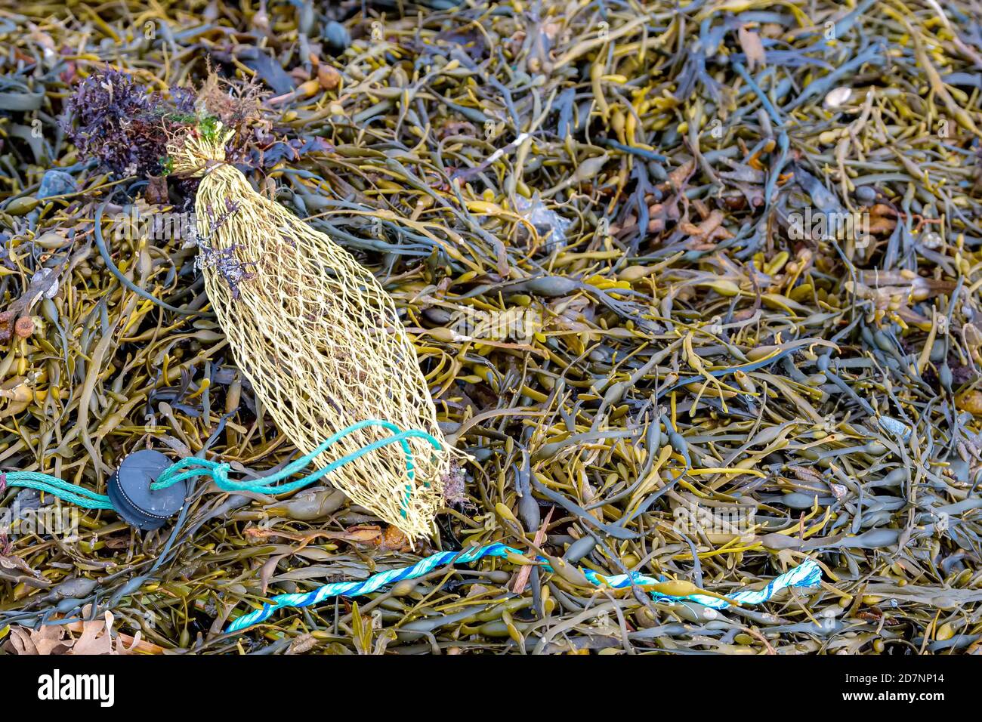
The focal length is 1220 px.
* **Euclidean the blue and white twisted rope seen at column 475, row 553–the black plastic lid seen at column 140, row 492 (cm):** 19.8
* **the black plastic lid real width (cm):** 4.6
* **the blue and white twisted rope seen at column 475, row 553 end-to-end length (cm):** 34.4
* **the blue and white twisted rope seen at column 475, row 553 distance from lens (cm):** 71.7
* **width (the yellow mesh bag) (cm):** 9.6
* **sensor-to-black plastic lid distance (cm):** 70.8
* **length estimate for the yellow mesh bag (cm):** 27.9
